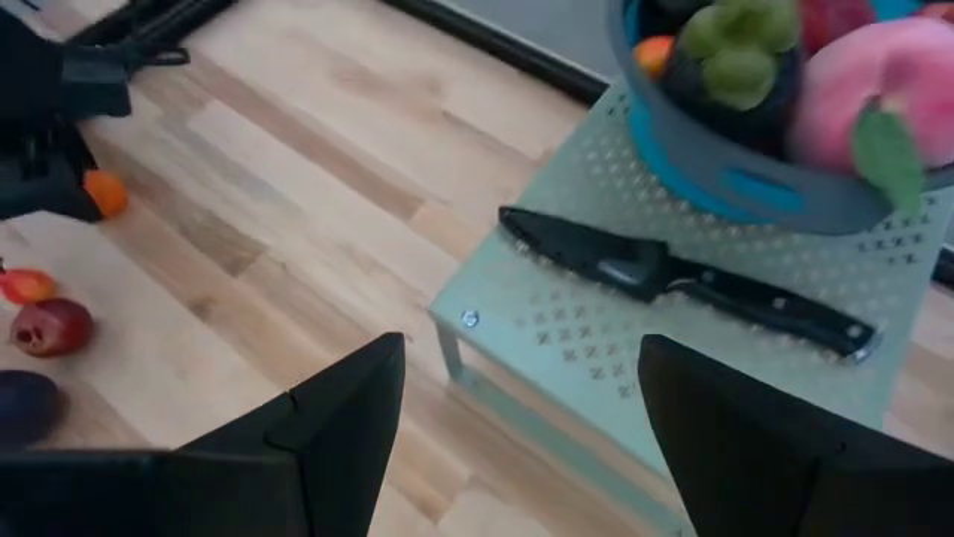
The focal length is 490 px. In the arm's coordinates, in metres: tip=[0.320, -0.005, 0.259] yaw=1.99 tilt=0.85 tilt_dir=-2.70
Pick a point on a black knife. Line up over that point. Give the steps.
Black knife: at (686, 276)
Going straight down, the gripper lands at: (506, 474)
Offset right in the picture ≈ 0.094 m
Offset up in the picture ≈ 0.082 m
Picture right, in the arm's axes = (cos(yaw), sin(yaw)) = (cos(1.99), sin(1.99)) = (-0.407, 0.913)
Picture up, in the arm's axes = (-sin(yaw), cos(yaw)) = (-0.913, -0.407)
Move = offset right * picture right + offset up * picture up = 0.094 * (-0.407, 0.913) + 0.082 * (-0.913, -0.407) = (-0.113, 0.052) m
New position = tip + move = (0.320, -0.005) + (-0.113, 0.052) = (0.207, 0.047) m
Length of the move = sqrt((-0.113)^2 + 0.052^2) = 0.124 m
Lined up already (within 0.02 m)? 0.124 >= 0.02, so no
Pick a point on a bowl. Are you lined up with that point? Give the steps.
Bowl: at (747, 188)
Going straight down, the gripper lands at: (506, 474)
Offset right in the picture ≈ 0.099 m
Offset up in the picture ≈ 0.089 m
Picture right, in the arm's axes = (cos(yaw), sin(yaw)) = (cos(1.99), sin(1.99)) = (-0.407, 0.913)
Picture up, in the arm's axes = (-sin(yaw), cos(yaw)) = (-0.913, -0.407)
Move = offset right * picture right + offset up * picture up = 0.099 * (-0.407, 0.913) + 0.089 * (-0.913, -0.407) = (-0.122, 0.054) m
New position = tip + move = (0.320, -0.005) + (-0.122, 0.054) = (0.198, 0.049) m
Length of the move = sqrt((-0.122)^2 + 0.054^2) = 0.133 m
Lined up (within 0.02 m)? 0.133 >= 0.02, so no
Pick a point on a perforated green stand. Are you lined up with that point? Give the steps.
Perforated green stand: at (567, 343)
Going straight down, the gripper lands at: (506, 474)
Offset right in the picture ≈ 0.031 m
Offset up in the picture ≈ 0.051 m
Picture right, in the arm's axes = (cos(yaw), sin(yaw)) = (cos(1.99), sin(1.99)) = (-0.407, 0.913)
Picture up, in the arm's axes = (-sin(yaw), cos(yaw)) = (-0.913, -0.407)
Move = offset right * picture right + offset up * picture up = 0.031 * (-0.407, 0.913) + 0.051 * (-0.913, -0.407) = (-0.059, 0.008) m
New position = tip + move = (0.320, -0.005) + (-0.059, 0.008) = (0.261, 0.003) m
Length of the move = sqrt((-0.059)^2 + 0.008^2) = 0.060 m
Lined up (within 0.02 m)? 0.060 >= 0.02, so no
